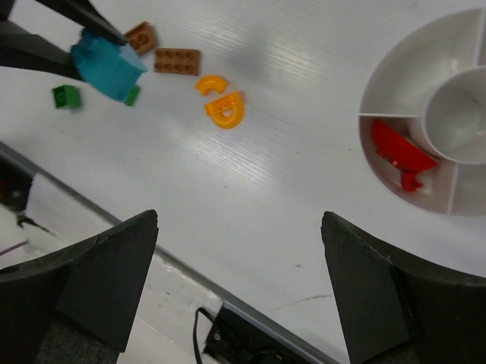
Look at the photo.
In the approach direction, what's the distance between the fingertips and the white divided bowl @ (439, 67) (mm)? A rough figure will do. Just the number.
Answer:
171
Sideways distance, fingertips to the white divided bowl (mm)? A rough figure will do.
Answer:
177 right
